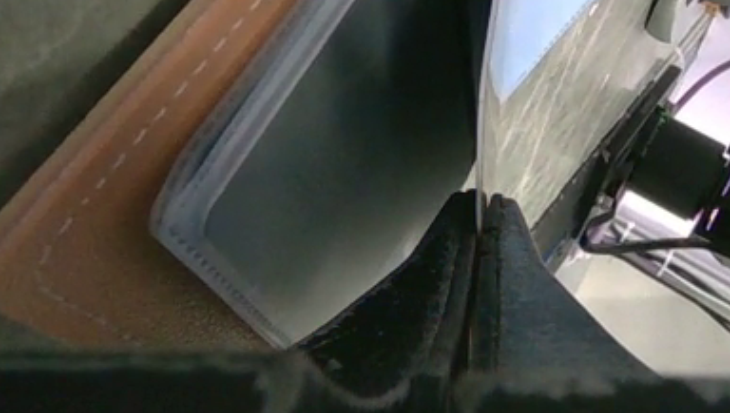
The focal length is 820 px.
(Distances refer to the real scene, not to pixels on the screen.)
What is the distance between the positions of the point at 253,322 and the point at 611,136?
0.426 metres

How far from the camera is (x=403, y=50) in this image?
12.2 centimetres

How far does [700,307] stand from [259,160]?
0.922 meters

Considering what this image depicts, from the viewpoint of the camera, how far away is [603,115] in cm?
42.3

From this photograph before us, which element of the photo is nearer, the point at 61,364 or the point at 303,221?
the point at 61,364

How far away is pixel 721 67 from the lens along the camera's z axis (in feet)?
2.625

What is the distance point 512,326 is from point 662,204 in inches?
20.66

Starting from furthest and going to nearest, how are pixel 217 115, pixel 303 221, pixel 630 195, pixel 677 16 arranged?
1. pixel 630 195
2. pixel 677 16
3. pixel 303 221
4. pixel 217 115

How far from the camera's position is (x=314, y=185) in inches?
4.60

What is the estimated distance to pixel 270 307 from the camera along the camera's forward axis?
0.394ft

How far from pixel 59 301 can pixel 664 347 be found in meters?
0.984

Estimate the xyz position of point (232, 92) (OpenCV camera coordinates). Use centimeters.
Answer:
(-1.4, -1.3, 9.6)

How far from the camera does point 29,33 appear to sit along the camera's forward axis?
7.5 centimetres

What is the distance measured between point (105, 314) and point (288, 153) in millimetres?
28

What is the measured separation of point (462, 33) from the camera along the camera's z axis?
136 millimetres

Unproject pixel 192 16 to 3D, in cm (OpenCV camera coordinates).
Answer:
(-1.7, -2.0, 8.7)

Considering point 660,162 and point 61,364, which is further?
point 660,162

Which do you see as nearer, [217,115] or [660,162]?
[217,115]

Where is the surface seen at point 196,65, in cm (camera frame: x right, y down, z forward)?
(-1.7, -1.5, 8.9)

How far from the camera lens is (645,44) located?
0.425m

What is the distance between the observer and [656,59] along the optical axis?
51.1cm

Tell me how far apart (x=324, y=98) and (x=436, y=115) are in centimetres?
3.7

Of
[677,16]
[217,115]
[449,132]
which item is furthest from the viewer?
[677,16]
